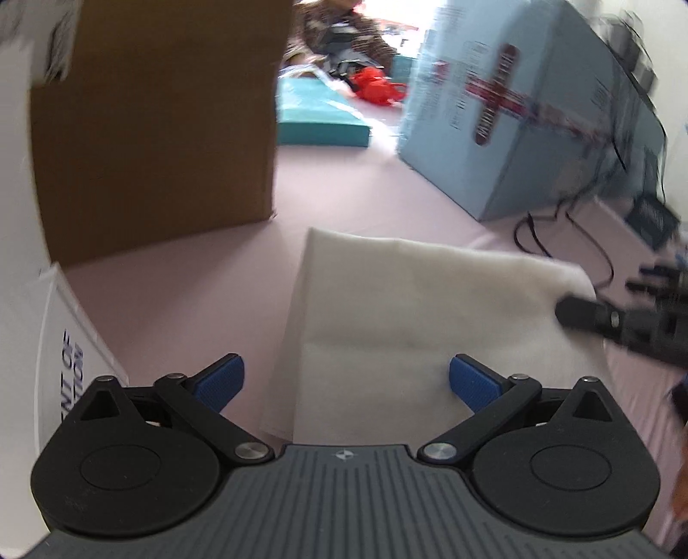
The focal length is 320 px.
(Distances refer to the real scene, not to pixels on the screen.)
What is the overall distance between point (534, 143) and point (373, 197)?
197 mm

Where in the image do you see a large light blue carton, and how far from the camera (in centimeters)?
(516, 116), 25.7 centimeters

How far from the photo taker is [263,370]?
18.1 cm

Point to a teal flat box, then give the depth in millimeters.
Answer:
(318, 116), 414 millimeters

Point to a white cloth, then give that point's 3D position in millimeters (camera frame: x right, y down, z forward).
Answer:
[413, 310], at (33, 15, 154)

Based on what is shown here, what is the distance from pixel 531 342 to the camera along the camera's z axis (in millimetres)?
151

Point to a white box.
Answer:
[56,353]

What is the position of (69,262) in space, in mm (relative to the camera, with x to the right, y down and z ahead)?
(-229, -14, 194)

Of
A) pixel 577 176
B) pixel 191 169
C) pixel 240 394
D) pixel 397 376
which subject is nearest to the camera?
pixel 397 376

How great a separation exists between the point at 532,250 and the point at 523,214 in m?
0.084

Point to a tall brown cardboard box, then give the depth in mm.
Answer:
(155, 116), 160 mm

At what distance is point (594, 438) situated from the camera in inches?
2.01

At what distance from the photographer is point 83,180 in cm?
15.8

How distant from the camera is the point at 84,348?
0.347 feet

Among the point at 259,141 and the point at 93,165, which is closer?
the point at 93,165

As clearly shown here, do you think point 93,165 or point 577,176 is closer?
point 93,165

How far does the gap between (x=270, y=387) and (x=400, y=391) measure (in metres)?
0.077

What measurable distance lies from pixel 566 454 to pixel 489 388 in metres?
0.055

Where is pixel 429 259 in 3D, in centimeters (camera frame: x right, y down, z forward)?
(4.3, -1.1, 16.2)

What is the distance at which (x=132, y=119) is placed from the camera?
152 mm

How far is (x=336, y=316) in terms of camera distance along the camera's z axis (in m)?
0.148

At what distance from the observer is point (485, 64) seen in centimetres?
25.3
